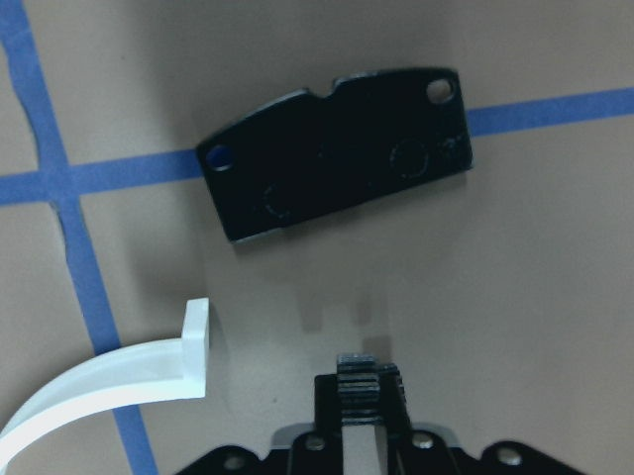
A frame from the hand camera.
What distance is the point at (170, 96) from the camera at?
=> Around 14.6 centimeters
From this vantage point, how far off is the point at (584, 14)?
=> Around 15.8 centimeters
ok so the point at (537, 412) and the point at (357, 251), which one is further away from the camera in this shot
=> The point at (537, 412)
